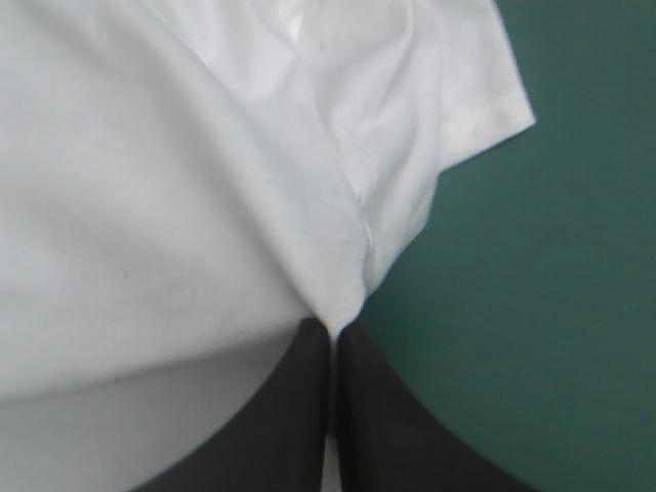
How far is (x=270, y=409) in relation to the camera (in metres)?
0.080

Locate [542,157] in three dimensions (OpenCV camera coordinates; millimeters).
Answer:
(115, -35, 272)

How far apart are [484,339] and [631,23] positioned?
0.612 ft

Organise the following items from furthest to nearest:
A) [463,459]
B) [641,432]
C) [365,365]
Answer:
1. [641,432]
2. [365,365]
3. [463,459]

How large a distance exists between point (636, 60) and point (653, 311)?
132mm

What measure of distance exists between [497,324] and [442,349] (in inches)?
1.26

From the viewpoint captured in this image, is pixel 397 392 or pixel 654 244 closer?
pixel 397 392

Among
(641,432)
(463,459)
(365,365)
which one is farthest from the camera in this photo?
(641,432)

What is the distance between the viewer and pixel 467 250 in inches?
10.71

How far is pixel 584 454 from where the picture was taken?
0.264 meters

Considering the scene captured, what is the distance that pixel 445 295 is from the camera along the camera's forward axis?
271 millimetres

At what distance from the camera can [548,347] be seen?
0.267m

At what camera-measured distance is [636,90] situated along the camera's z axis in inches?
10.69

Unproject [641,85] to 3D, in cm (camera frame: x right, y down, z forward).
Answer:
(16.7, -7.3, 27.1)

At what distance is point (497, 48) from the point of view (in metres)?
0.276

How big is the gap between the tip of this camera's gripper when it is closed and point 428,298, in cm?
15.9

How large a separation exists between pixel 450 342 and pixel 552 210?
8.9 centimetres

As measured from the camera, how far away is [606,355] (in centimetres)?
26.6

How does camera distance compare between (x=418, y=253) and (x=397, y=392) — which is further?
(x=418, y=253)

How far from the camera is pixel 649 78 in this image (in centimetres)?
27.1

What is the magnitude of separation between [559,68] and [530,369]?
0.161 metres

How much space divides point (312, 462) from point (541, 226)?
238 millimetres

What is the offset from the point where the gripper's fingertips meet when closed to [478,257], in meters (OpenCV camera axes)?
(0.079, -0.013, 0.149)

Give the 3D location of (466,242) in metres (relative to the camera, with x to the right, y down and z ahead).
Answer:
(0.075, 0.011, 0.272)

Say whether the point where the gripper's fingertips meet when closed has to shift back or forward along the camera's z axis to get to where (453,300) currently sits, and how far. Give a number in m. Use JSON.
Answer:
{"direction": "forward", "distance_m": 0.149}

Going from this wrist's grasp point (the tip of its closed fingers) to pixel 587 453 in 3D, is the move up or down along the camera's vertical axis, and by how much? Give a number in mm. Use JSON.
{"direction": "down", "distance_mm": 87}
